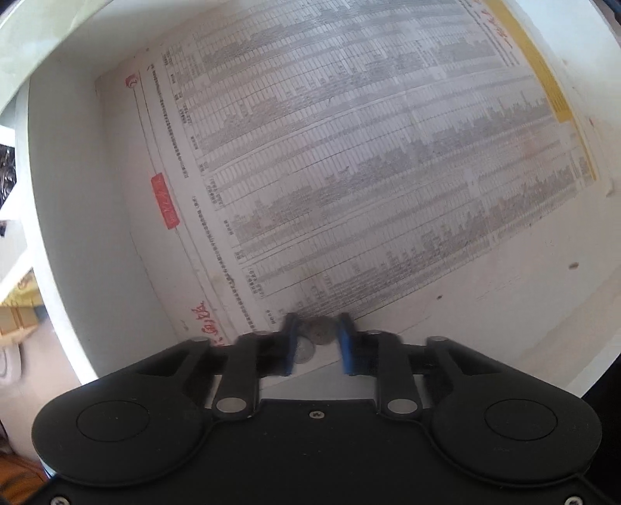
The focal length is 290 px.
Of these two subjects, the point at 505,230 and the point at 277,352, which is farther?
the point at 505,230

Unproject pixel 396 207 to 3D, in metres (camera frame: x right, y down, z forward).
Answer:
(0.046, -0.025, 0.165)

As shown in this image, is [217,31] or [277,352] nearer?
[277,352]

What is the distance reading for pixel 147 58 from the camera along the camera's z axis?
0.499 ft

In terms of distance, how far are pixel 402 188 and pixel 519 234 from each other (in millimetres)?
93

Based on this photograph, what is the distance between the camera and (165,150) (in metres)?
0.160

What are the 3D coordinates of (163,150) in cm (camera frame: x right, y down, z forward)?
(-10.0, -6.4, 16.0)

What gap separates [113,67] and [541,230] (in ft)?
1.143

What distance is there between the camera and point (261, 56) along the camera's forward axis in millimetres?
156

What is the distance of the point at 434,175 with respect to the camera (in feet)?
0.538

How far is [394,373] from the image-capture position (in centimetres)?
7.8

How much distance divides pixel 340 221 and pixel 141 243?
12.5 cm

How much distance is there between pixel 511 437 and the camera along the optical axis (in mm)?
42

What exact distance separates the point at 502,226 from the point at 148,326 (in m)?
0.229

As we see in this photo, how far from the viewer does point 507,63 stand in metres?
0.158

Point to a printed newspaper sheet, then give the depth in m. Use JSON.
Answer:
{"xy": [349, 162], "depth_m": 0.163}

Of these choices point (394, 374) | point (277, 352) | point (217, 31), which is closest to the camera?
point (394, 374)

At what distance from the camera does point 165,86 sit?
0.156 m

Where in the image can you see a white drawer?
(78, 217)
